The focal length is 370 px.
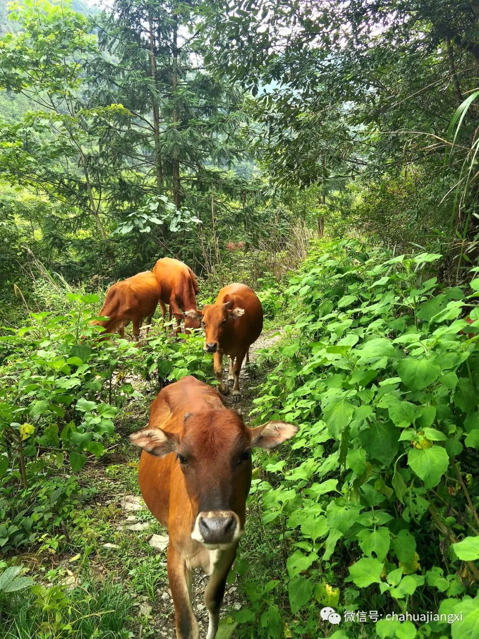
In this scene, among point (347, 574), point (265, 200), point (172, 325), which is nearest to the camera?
point (347, 574)

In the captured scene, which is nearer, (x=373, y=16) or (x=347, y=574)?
(x=347, y=574)

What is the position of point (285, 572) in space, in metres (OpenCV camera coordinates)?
(0.31, 1.70, 2.46)

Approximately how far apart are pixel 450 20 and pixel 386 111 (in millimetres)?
1011

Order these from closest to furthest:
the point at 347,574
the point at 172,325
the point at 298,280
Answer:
the point at 347,574 < the point at 298,280 < the point at 172,325

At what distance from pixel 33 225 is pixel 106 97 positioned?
5084mm

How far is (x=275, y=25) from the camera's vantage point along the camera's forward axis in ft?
15.3

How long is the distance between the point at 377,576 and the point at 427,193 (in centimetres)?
458

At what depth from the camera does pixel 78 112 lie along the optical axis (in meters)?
11.1

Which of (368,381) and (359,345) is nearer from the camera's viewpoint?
(368,381)

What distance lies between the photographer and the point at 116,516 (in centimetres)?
335

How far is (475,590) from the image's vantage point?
160cm

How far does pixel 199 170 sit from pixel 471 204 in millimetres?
11937

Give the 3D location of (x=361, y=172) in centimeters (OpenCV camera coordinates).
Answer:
(190, -228, 569)

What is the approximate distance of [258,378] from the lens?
625 cm

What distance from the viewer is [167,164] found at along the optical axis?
45.0ft

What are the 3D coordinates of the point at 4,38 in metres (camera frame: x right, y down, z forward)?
(-6.46, -7.72, 10.06)

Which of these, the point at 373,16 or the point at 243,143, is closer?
the point at 373,16

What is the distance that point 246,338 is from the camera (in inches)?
232

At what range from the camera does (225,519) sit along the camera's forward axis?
1.72 m

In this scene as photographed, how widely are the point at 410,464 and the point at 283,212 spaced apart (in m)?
12.1

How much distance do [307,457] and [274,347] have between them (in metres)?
2.96

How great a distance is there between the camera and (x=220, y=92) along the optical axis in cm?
1330
